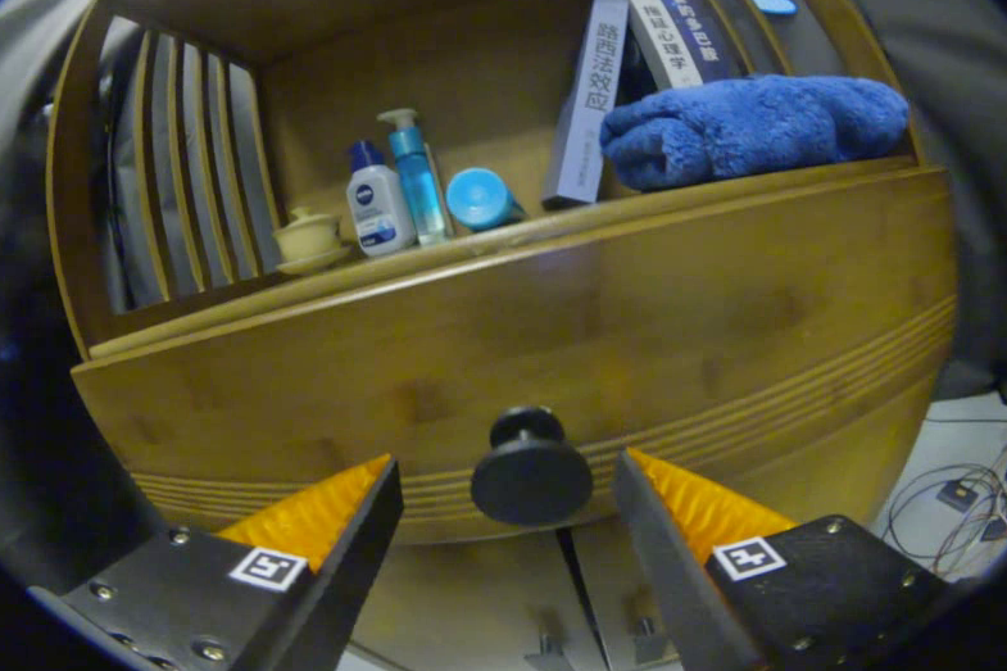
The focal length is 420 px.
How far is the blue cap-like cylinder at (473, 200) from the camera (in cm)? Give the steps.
Physical size ≈ 3.2 cm
Opposite edges: (449, 209), (508, 189)
Size in the image = √((508 - 449)² + (209 - 189)²) = 62 px
Distance from the camera = focal length × physical size / size in the image = 420 × 3.2 / 62 = 21.7 cm
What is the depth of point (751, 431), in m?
0.160
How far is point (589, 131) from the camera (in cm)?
33.4
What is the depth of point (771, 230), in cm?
14.3
